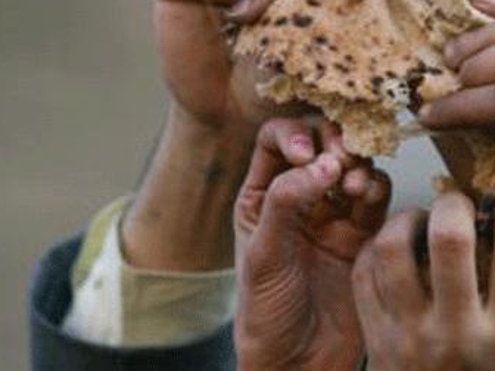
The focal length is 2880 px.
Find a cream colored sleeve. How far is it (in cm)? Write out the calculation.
Pixel: (140, 295)
Opposite edges: (72, 276), (230, 318)
Apparent size = √((230 - 72)² + (318 - 276)²) = 163 px
True size ≈ 8.8 cm
Depth = focal length × true size / apparent size = 2880 × 8.8 / 163 = 155.5 cm
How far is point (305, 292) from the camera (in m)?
1.328
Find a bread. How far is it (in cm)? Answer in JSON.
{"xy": [402, 71], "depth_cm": 125.2}
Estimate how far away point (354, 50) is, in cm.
126.0
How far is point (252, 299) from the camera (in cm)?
131.7
